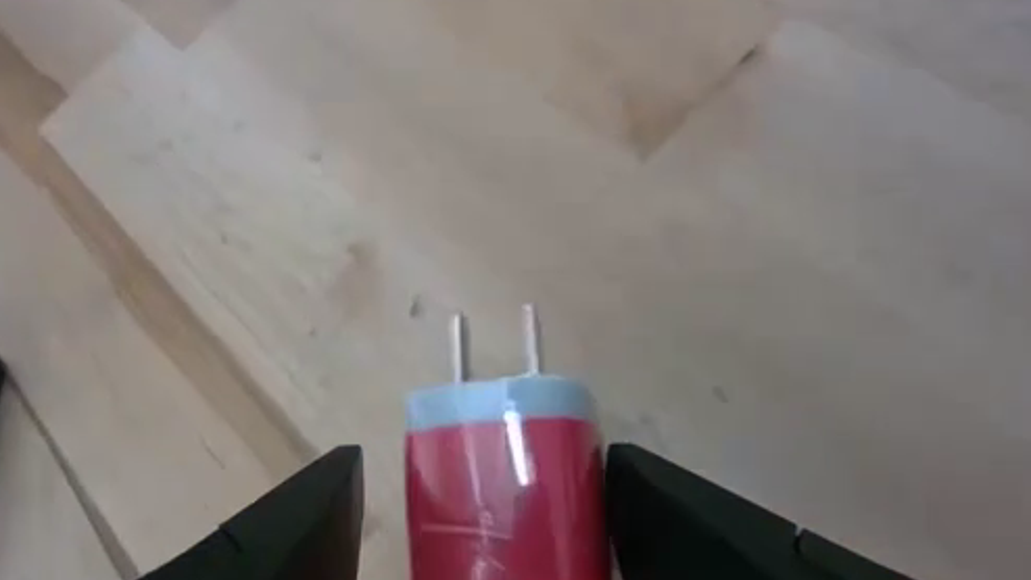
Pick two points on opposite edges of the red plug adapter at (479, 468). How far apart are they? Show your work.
Actual span: about 2.7 cm
Opposite edges: (408, 473), (600, 462)
Apparent span = sqrt((600 - 408)^2 + (473 - 462)^2) = 192 px
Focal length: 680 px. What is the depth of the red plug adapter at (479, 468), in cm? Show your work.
Depth = focal length * actual span / apparent span = 680 * 2.7 / 192 = 9.6 cm
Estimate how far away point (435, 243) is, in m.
0.141
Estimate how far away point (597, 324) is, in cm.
12.5
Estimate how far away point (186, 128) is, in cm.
17.3
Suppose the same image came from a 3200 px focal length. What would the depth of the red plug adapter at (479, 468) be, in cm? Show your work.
Depth = focal length * actual span / apparent span = 3200 * 2.7 / 192 = 45.0 cm
